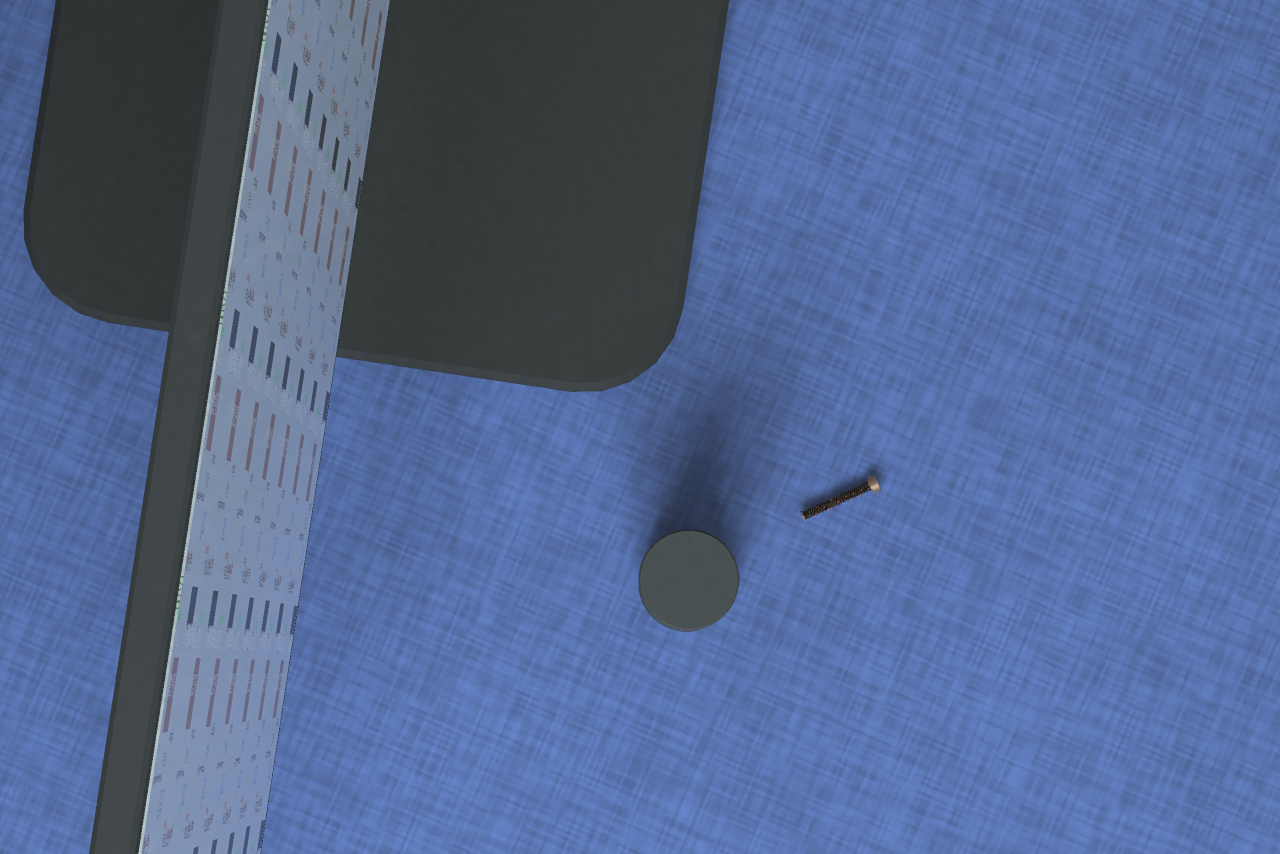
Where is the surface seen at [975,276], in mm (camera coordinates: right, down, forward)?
(86, -39, 1461)

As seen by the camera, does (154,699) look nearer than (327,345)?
Yes

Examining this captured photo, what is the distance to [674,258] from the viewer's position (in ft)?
4.762

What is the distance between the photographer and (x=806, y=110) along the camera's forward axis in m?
1.463

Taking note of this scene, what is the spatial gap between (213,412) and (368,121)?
335mm

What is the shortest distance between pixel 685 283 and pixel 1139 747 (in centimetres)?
16.6

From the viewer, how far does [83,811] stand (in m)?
1.455

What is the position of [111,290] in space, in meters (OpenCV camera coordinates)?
(-0.134, -0.035, 1.451)

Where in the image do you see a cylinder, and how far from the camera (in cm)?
(688, 580), 139.6 cm

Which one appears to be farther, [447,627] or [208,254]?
[447,627]

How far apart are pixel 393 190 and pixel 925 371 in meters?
0.144

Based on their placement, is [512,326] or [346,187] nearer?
[346,187]

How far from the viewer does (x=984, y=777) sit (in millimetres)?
1456

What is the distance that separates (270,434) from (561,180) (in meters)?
0.281

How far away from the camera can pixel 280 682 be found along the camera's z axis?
1.341m

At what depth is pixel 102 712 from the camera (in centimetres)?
145.6

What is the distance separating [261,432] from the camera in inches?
45.57

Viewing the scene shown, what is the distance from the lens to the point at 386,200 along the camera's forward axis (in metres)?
1.452
